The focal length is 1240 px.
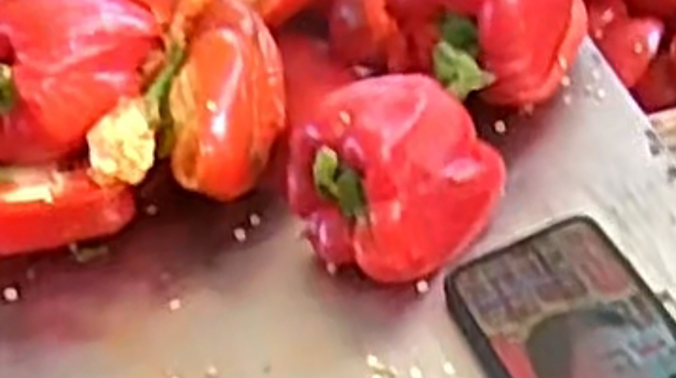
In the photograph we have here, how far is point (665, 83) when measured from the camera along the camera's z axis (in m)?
0.829

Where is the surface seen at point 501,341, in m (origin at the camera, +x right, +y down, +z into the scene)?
(0.069, 0.064, 0.523)

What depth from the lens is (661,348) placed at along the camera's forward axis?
1.667 feet

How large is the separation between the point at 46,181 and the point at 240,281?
0.338ft

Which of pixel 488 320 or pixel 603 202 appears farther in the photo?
pixel 603 202

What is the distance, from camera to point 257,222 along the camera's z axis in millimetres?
609

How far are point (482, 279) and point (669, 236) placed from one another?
92 mm

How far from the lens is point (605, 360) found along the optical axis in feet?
1.660

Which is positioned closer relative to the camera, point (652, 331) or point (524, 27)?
point (652, 331)

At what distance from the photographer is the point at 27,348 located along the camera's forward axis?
0.573 meters

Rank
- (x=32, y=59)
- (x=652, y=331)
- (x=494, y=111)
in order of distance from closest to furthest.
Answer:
1. (x=652, y=331)
2. (x=32, y=59)
3. (x=494, y=111)

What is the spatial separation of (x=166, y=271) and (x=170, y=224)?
31mm

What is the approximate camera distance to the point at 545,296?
53.5cm

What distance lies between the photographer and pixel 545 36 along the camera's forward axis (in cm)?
61.9

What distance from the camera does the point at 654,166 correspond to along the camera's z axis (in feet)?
1.977

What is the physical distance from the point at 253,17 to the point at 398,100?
11.5 cm

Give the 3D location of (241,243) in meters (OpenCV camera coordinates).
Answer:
(-0.046, 0.026, 0.601)

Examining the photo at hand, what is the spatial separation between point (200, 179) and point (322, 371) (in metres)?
0.107

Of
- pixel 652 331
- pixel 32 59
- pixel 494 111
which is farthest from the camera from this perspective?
pixel 494 111

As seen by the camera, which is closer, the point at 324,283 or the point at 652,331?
the point at 652,331

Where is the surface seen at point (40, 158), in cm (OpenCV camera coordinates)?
(-14.3, -1.5, 59.7)

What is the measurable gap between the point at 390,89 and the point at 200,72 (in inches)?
3.71

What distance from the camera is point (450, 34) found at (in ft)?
2.045
